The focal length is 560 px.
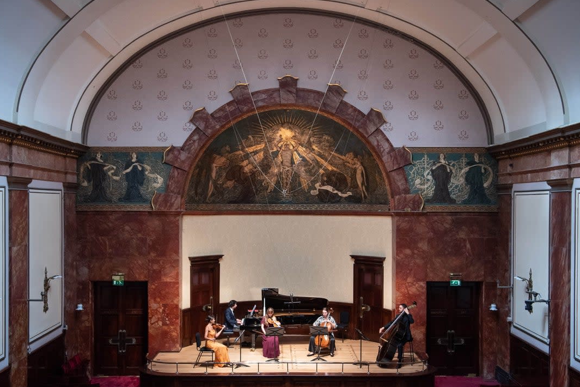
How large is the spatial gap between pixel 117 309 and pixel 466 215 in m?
10.8

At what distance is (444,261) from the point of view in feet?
54.1

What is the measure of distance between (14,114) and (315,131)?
27.3 feet

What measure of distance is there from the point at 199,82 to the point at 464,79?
7.80 m

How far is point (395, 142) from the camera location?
1661cm

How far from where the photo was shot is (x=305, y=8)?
16.2 meters

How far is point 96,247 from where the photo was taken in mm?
16591

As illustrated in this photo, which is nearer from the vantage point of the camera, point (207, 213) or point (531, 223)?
point (531, 223)

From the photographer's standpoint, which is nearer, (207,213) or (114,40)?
(114,40)

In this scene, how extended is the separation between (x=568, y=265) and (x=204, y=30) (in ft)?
37.7

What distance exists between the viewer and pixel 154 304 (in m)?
16.5

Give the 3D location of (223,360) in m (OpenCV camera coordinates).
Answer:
(-1.79, 4.45, 14.96)

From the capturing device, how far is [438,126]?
16601 mm

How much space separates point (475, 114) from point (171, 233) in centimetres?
967

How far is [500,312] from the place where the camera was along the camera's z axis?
16233mm

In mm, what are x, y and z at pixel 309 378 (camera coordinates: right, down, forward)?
(485, 4701, 14201)

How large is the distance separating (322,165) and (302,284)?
13.8 feet

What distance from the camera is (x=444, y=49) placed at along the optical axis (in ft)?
52.5

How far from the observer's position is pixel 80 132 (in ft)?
53.8

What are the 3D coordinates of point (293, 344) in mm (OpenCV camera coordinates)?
(120, 4727, 17548)
